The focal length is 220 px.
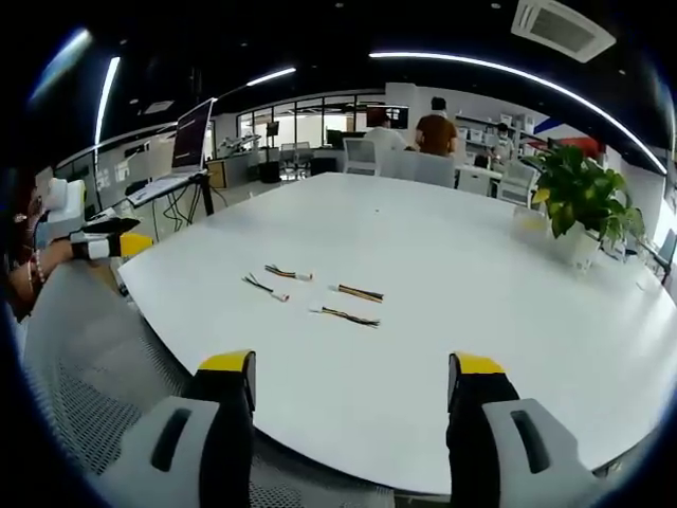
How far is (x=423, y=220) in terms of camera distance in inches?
23.60

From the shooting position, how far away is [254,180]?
497.9cm

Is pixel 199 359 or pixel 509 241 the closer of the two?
pixel 199 359

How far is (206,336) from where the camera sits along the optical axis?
0.779ft

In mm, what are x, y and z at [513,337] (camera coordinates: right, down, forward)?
(232, 110, 233)

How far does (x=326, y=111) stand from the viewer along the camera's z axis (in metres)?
5.223

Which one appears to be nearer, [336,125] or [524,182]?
[524,182]

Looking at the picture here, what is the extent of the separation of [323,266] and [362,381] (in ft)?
0.737

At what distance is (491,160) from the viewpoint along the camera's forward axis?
317.8 centimetres

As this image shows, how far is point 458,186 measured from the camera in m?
2.521

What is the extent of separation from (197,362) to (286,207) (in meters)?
0.555

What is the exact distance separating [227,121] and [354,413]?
746.7cm

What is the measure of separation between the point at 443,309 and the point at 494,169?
4.102 m

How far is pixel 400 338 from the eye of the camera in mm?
252

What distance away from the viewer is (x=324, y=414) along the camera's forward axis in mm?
170

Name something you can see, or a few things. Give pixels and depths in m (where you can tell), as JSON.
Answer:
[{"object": "short multicoloured JST cables", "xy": [281, 297]}, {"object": "white worktop", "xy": [444, 243], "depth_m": 0.472}]

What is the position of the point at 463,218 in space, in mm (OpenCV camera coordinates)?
(375, -126, 639)
